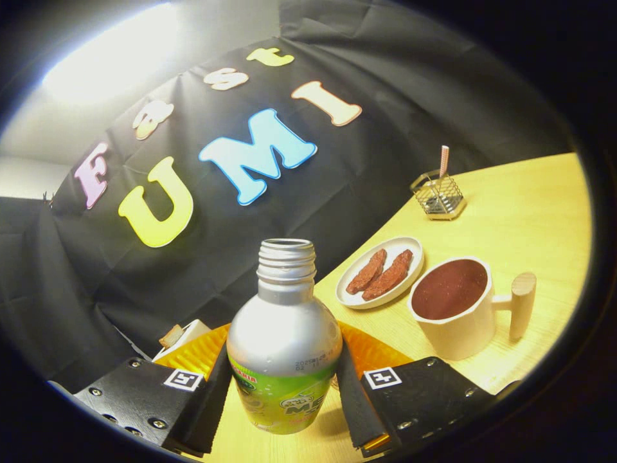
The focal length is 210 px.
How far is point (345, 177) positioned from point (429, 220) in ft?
1.09

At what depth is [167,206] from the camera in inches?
24.33

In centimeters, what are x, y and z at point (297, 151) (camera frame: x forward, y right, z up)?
(68.1, -3.3, 31.7)

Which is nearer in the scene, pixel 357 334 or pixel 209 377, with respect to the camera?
pixel 209 377

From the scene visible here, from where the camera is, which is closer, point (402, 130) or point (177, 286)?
point (177, 286)

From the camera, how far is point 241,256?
25.72 inches

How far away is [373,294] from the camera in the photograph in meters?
0.39

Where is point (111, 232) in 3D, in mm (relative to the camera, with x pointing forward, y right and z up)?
(574, -790, 7)

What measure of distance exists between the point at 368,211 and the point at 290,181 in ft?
0.96

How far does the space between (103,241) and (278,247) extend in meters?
0.96

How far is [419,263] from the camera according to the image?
0.35 meters

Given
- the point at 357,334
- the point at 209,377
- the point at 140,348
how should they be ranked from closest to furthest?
the point at 209,377
the point at 357,334
the point at 140,348

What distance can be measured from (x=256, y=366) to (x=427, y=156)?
983 millimetres

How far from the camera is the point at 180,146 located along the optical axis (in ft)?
2.05

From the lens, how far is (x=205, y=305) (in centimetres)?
63.4

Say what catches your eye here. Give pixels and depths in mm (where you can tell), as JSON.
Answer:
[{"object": "small white oval plate", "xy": [405, 285], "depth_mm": 336}, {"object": "wire mesh holder", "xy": [438, 196]}, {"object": "green label", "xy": [284, 401]}, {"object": "wooden peg handle", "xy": [522, 307]}, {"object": "light wooden worktop", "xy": [517, 193]}]

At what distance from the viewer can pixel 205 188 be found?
0.64 m

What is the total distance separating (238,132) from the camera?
65.5cm
